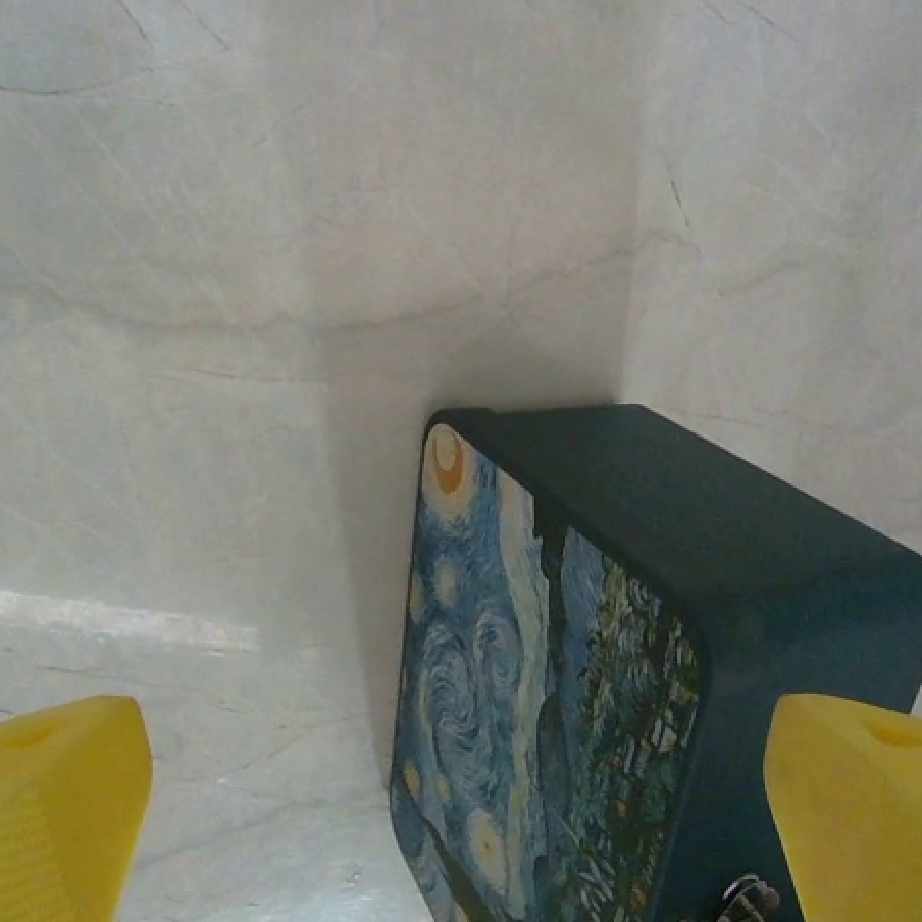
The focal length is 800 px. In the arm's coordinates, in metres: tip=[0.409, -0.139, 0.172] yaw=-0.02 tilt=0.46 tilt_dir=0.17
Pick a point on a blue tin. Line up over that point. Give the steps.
Blue tin: at (727, 557)
Where the gripper would land: (209, 386)
Gap right in the image ≈ 0.084 m
Gap up in the image ≈ -0.019 m
Image right, in the arm's axes = (cos(yaw), sin(yaw)) = (cos(-0.02), sin(-0.02)) = (1.000, -0.020)
Image up, in the arm's axes = (-sin(yaw), cos(yaw)) = (0.020, 1.000)
Move = gap right × image right + gap up × image up = 0.084 × (1.000, -0.020) + (-0.019) × (0.020, 1.000) = (0.084, -0.021) m
Goal = tip + move = (0.409, -0.139) + (0.084, -0.021) = (0.493, -0.160) m
Length of the move = √(0.084² + (-0.021)²) = 0.087 m
Lined up to begin with (within 0.02 m)? 0.087 ≥ 0.02, so no
